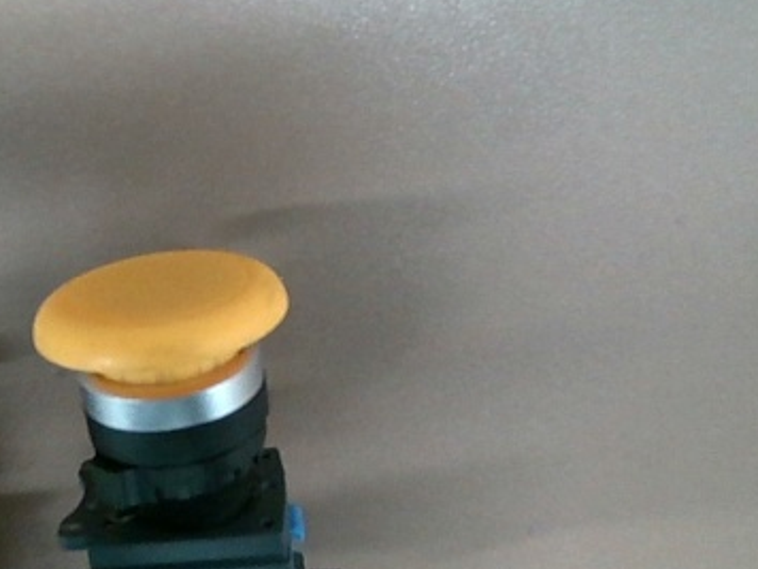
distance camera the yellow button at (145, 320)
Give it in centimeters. Estimated at 12.3 centimeters.
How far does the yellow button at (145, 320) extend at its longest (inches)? Maybe 1.6 inches.
